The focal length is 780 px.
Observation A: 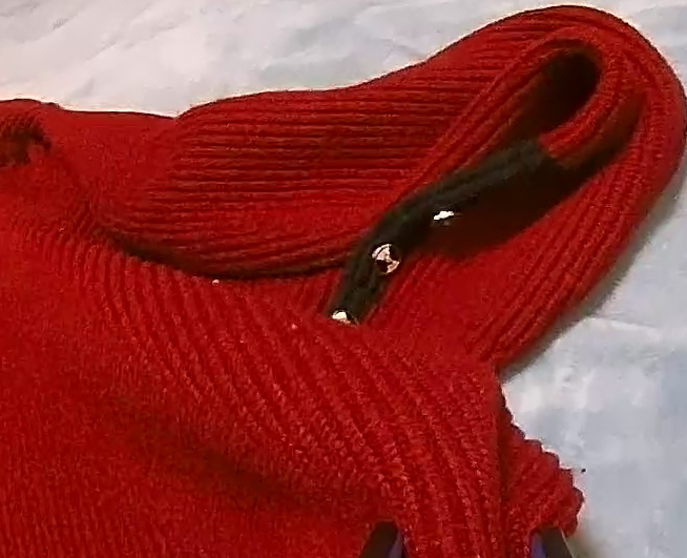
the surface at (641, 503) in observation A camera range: 22.0 centimetres.
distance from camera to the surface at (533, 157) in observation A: 27.8 centimetres.
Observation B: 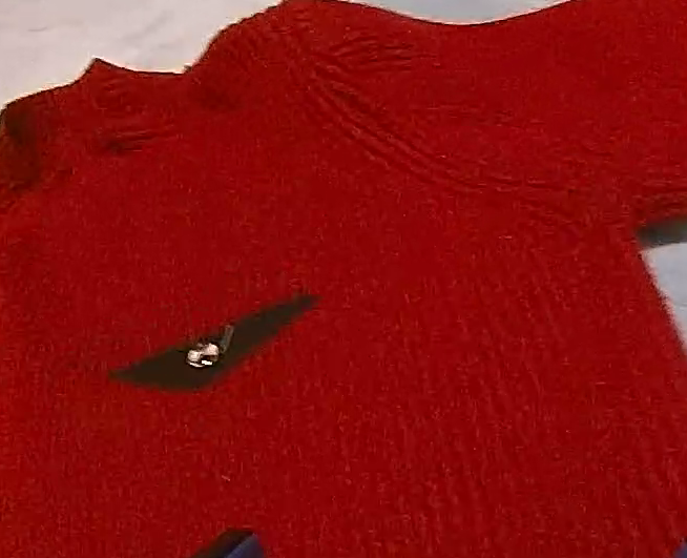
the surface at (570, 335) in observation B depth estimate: 21.8 centimetres.
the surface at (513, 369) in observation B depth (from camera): 21.7 centimetres.
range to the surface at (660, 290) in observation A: 27.0 centimetres.
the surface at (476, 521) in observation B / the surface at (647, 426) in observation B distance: 5.1 centimetres.
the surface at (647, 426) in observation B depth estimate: 19.0 centimetres.
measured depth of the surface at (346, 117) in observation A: 32.2 centimetres.
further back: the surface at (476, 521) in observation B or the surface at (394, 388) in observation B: The surface at (394, 388) in observation B.
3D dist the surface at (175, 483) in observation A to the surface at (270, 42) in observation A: 38.2 centimetres.
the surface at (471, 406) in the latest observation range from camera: 21.4 centimetres.
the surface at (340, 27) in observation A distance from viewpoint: 51.5 centimetres.
